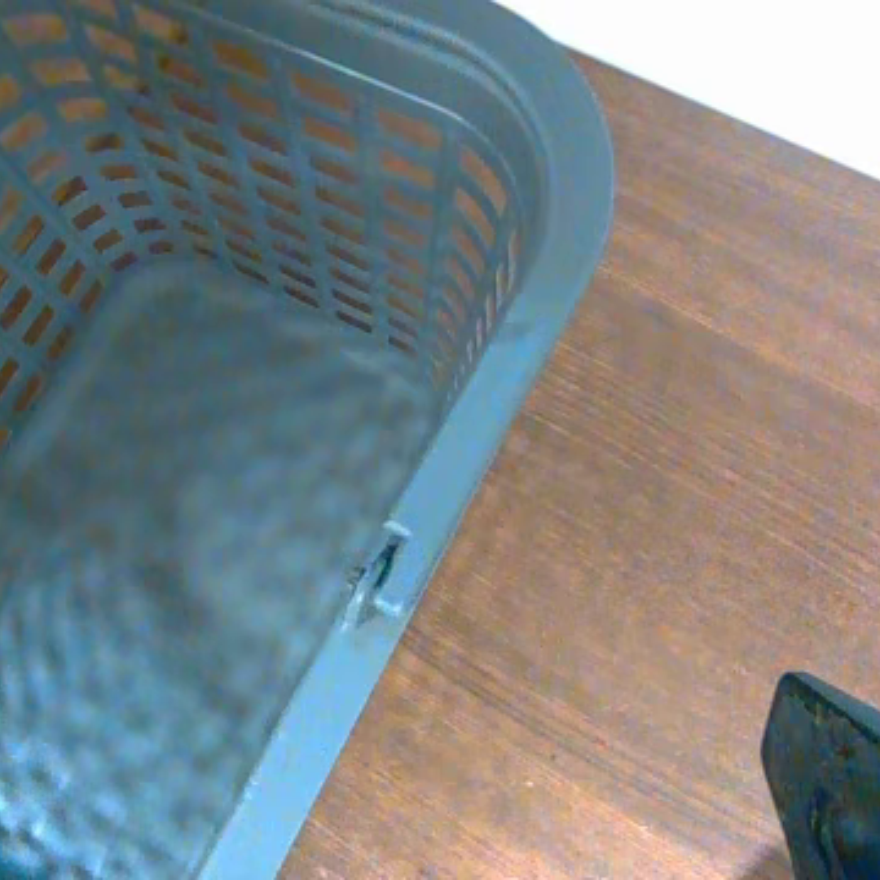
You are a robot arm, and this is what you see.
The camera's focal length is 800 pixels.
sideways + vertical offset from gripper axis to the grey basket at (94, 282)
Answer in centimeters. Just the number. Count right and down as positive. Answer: (-17.6, 5.2)
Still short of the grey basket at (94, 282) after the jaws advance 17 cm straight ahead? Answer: yes
